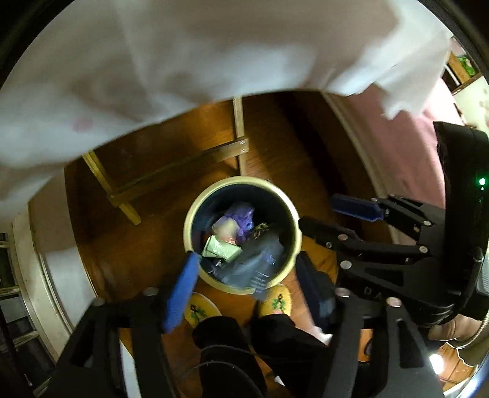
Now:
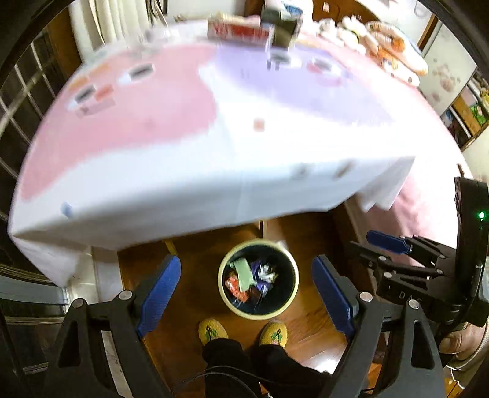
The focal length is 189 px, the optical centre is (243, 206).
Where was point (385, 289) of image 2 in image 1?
on the gripper
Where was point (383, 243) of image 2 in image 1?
moved
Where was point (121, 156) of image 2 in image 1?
out of view
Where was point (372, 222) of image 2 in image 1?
[388, 144]
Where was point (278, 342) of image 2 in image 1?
[281, 310]
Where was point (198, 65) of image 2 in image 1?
out of view
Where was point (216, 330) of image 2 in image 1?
[203, 308]
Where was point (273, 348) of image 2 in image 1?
[276, 321]
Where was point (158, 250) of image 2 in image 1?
[117, 219]
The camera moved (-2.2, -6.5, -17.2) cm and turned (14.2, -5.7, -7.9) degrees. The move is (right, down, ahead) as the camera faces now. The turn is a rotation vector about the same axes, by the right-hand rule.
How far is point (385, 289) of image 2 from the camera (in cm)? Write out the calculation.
Same point in image 1: it moves with the camera, so can't triangulate
Estimated depth ≈ 10.0 cm
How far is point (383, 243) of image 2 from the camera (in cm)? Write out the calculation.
Same point in image 1: it moved, so can't triangulate
Estimated depth ≈ 17.3 cm
